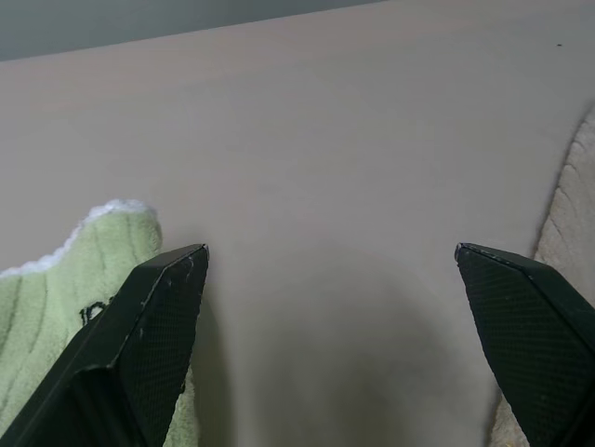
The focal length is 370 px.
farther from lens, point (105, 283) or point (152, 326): point (105, 283)
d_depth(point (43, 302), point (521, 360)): 3.5 inches
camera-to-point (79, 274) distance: 6.2 inches
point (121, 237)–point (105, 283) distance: 0.8 inches
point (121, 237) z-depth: 6.3 inches
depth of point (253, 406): 6.9 inches
